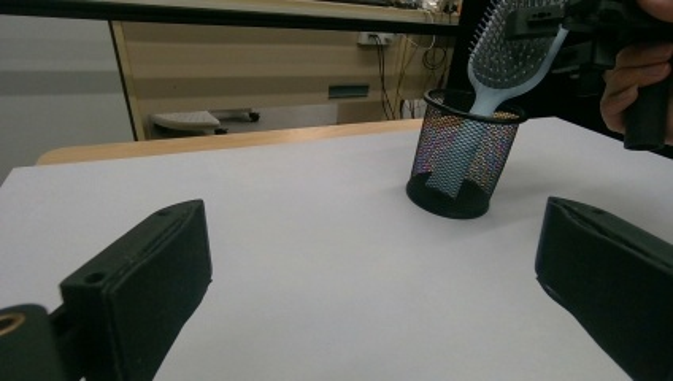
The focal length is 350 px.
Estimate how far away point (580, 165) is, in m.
0.45
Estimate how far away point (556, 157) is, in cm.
47.0
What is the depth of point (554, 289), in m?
0.09
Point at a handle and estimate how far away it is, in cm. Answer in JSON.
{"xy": [646, 115], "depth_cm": 28.4}
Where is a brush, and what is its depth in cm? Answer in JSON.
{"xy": [510, 62], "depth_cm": 29.9}
